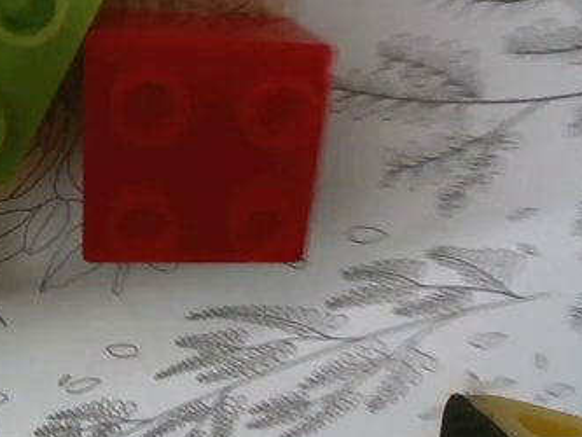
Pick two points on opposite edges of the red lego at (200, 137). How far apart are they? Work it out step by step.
Actual size ~ 3.1 cm
Opposite edges: (84, 137), (322, 137)
Apparent size = 322 - 84 = 238 px
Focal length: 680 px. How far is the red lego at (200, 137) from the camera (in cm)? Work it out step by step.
Distance = focal length * actual size / apparent size = 680 * 3.1 / 238 = 8.9 cm
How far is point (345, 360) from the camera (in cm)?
13.0
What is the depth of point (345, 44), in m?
0.10
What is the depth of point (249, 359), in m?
0.13
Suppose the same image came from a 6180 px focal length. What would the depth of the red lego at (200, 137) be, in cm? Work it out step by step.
Distance = focal length * actual size / apparent size = 6180 * 3.1 / 238 = 80.5 cm
